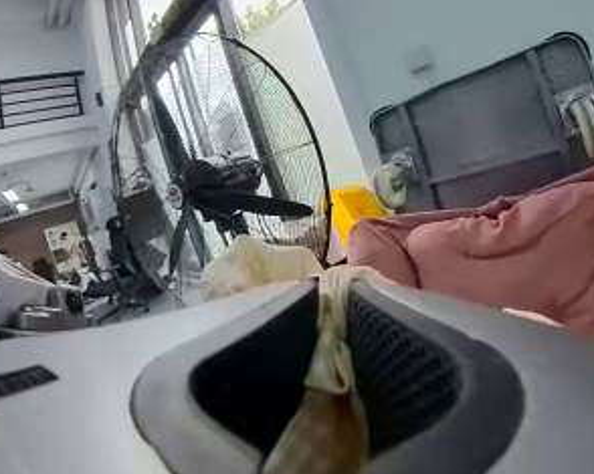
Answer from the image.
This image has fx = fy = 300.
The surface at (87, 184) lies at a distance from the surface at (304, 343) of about 19.9 ft.
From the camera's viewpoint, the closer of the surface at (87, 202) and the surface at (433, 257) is the surface at (433, 257).
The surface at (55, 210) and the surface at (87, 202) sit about 3.5 ft from each other.
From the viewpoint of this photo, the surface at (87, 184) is 16.1 ft away.
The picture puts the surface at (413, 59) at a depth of 2.9 ft.
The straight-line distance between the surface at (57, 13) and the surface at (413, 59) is 19.1 ft.
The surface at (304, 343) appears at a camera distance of 0.4 ft.
